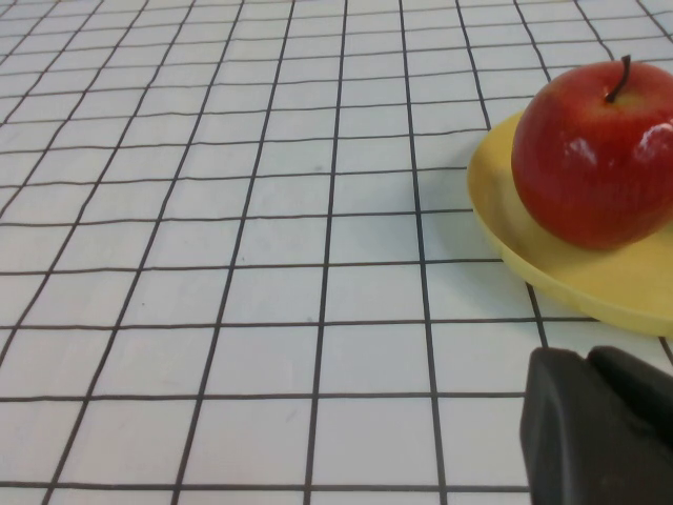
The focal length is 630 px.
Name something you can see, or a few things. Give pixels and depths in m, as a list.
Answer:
- yellow plate [556,279]: 0.296 m
- apple [599,147]: 0.260 m

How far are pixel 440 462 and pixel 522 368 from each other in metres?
0.056

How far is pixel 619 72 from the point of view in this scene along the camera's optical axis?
0.278 meters

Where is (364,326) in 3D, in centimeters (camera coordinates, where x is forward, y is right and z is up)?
(28.9, 1.4, -3.0)

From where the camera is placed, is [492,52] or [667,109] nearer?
[667,109]

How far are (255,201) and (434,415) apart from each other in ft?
0.568

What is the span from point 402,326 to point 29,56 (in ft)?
1.484

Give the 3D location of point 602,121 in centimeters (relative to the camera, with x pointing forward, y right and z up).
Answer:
(26.2, 11.0, 5.7)

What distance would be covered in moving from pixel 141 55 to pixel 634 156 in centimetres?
41.8

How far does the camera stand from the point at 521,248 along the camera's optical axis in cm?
31.3

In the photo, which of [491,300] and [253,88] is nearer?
[491,300]

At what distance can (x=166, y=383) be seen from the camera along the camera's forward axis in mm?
276

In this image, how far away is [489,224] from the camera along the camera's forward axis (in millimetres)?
314

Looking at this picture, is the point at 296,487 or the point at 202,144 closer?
the point at 296,487

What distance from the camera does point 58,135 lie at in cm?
44.8

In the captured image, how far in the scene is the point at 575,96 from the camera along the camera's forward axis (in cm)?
27.3

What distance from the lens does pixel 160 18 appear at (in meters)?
0.594

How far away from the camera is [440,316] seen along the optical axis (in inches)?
11.37
